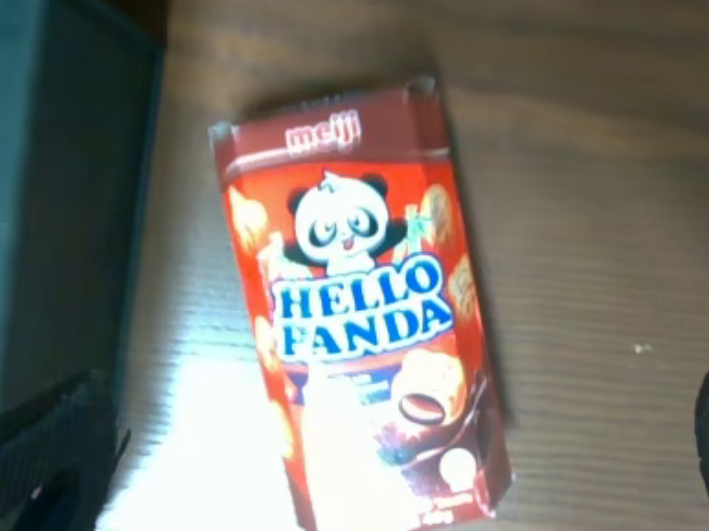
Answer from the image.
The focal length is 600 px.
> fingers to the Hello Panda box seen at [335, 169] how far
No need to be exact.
about 10 cm
